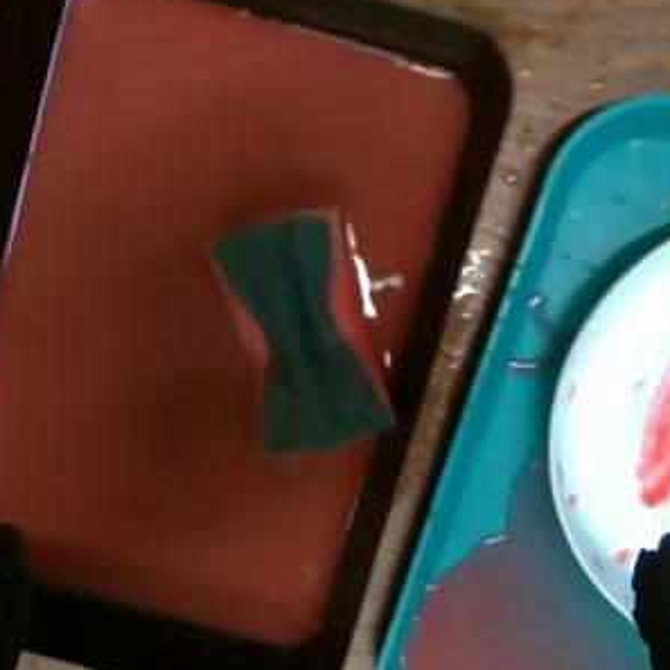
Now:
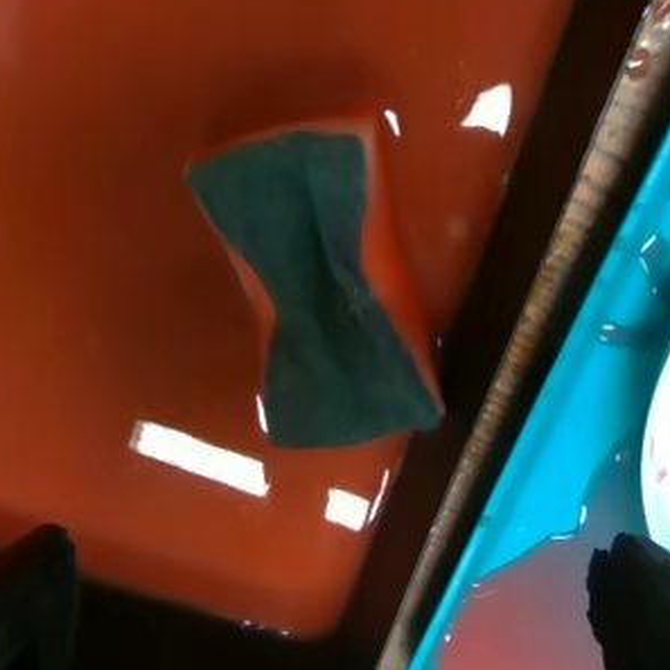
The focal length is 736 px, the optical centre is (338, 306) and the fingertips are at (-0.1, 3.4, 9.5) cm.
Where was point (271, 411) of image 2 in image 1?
[267, 425]
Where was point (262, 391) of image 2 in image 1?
[259, 414]
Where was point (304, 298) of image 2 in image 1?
[293, 332]
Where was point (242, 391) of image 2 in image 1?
[238, 426]
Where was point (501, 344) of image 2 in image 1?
[427, 370]
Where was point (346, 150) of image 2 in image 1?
[321, 226]
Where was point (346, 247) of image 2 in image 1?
[321, 295]
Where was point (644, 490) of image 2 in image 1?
[555, 499]
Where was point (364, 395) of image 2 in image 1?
[336, 407]
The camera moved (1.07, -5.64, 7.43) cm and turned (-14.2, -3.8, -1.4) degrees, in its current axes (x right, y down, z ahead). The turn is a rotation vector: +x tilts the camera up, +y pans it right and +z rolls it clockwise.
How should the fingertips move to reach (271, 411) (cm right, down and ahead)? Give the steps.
Match in image 1: (267, 425)
Lens distortion: small
Corrected for the turn = (267, 425) rotated by (14.2, 3.8, 1.4) degrees = (316, 240)
Disparity in y = 240 − 411 = -171 px
Pixels from centre = 240 − 306 = -66 px
Depth = (focal length × move down − pixels from centre × move ahead) / disparity = (736 × (-5.64) − (-66) × 7.43) / (-171) = (-4151.04 − (-490.38)) / (-171) = -3660.66 / (-171) = 21.4 cm
Right of the camera = (x − centre x) × depth / focal length = (271 − 338) × 21.4 / 736 = -1.9 cm
Down from the camera = (y − centre y) × depth / focal length = (411 − 306) × 21.4 / 736 = 3.1 cm
Offset = (right, down, depth) − fingertips = (-1.9, 3.1, 21.4) − (-0.1, 3.4, 9.5) = (-1.8, -0.3, 11.9) cm
Between the fingers? no
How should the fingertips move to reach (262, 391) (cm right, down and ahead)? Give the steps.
Match in image 1: (259, 414)
Lens distortion: small
Corrected for the turn = (259, 414) rotated by (14.2, 3.8, 1.4) degrees = (308, 229)
Disparity in y = 229 − 391 = -162 px
Pixels from centre = 229 − 306 = -77 px
Depth = (focal length × move down − pixels from centre × move ahead) / disparity = (736 × (-5.64) − (-77) × 7.43) / (-162) = (-4151.04 − (-572.11)) / (-162) = -3578.93 / (-162) = 22.1 cm
Right of the camera = (x − centre x) × depth / focal length = (262 − 338) × 22.1 / 736 = -2.3 cm
Down from the camera = (y − centre y) × depth / focal length = (391 − 306) × 22.1 / 736 = 2.6 cm
Offset = (right, down, depth) − fingertips = (-2.3, 2.6, 22.1) − (-0.1, 3.4, 9.5) = (-2.2, -0.8, 12.6) cm
Between the fingers? no
